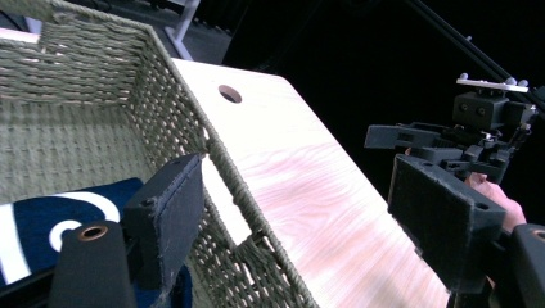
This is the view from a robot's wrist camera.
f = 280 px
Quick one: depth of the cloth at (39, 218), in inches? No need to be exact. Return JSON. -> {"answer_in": 7}
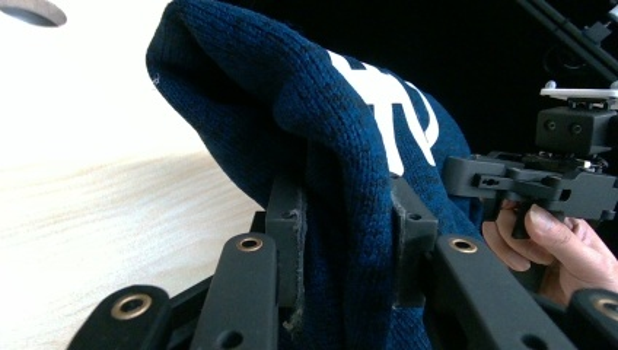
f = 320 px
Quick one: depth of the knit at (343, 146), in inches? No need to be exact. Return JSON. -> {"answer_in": 3}
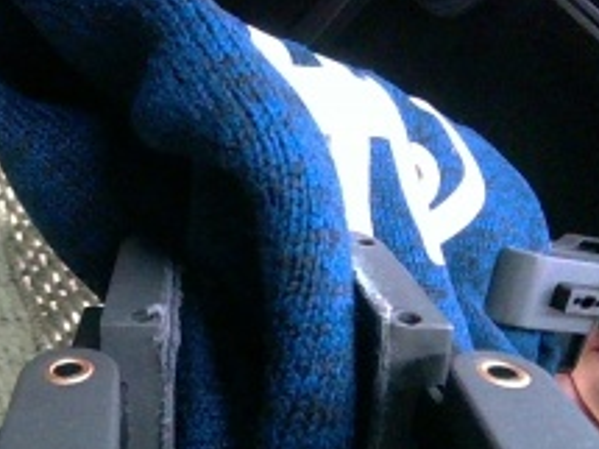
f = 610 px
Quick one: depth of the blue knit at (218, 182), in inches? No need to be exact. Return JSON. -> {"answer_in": 3}
